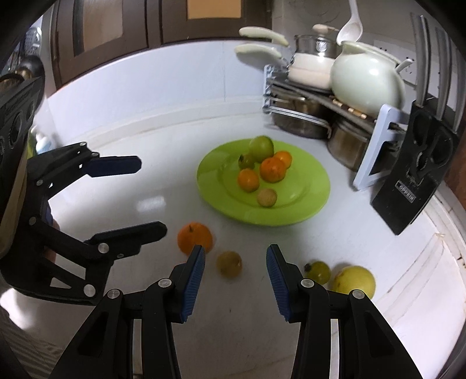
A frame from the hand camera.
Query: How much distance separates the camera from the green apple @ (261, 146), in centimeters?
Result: approximately 30.3 cm
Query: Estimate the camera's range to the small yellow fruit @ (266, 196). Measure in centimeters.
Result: approximately 24.3 cm
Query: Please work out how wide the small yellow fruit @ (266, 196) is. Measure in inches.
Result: approximately 1.1 in
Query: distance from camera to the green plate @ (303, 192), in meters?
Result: approximately 0.269 m
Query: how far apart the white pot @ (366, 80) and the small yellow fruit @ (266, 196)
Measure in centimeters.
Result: approximately 25.4 cm
